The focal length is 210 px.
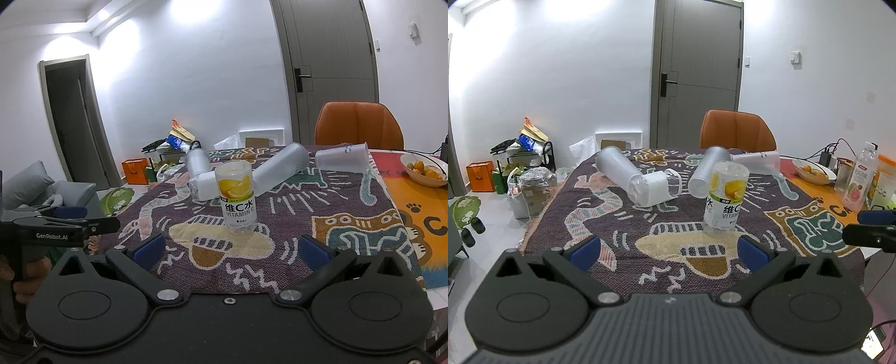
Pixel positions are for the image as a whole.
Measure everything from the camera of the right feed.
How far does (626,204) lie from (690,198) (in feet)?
0.472

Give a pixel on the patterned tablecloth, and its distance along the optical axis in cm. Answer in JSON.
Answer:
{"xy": [616, 223], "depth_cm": 36.9}

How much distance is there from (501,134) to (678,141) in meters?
1.887

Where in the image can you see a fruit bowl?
(813, 170)

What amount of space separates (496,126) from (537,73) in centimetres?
73.4

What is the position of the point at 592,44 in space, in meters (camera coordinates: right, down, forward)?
(-0.690, -1.264, 1.437)

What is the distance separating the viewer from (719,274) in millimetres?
282

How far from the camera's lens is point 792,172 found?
696 millimetres

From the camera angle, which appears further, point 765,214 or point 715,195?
point 765,214

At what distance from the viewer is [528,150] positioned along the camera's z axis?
1546 mm

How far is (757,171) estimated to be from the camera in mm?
610

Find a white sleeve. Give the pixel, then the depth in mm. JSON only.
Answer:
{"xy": [654, 188], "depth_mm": 410}

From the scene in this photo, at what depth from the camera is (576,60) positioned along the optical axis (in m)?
1.474

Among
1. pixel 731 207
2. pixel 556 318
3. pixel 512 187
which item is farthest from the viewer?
pixel 512 187

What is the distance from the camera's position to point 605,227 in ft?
1.180

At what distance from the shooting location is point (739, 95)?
5.985 feet

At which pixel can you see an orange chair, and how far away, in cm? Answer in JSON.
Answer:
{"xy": [738, 129], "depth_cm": 106.5}

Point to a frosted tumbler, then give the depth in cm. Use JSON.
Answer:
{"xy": [616, 167], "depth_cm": 47.1}

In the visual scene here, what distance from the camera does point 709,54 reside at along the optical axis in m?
1.622

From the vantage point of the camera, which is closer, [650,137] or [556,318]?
[556,318]

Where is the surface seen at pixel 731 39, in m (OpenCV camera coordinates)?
(0.598, -1.426, 1.569)

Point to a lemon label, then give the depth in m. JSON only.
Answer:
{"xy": [723, 201], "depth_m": 0.315}

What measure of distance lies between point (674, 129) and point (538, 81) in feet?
4.636
